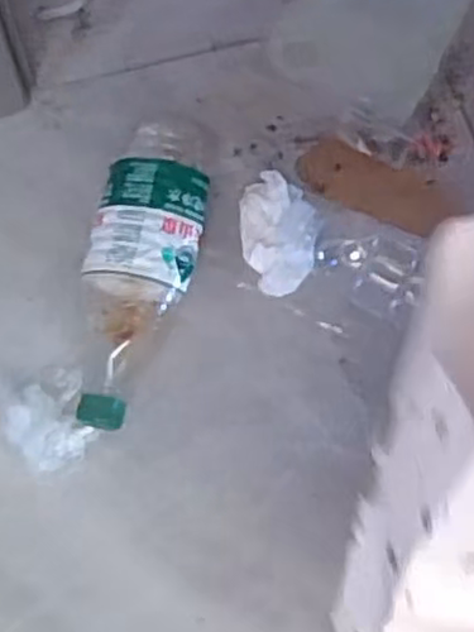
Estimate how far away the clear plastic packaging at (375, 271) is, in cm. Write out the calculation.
Opposite edges: (316, 261), (421, 261)
True size ≈ 7.7 cm
Size in the image = 421 − 316 = 105 px
Focal length ≈ 860 px
Distance from the camera = focal length × true size ÷ size in the image = 860 × 7.7 ÷ 105 = 63.1 cm
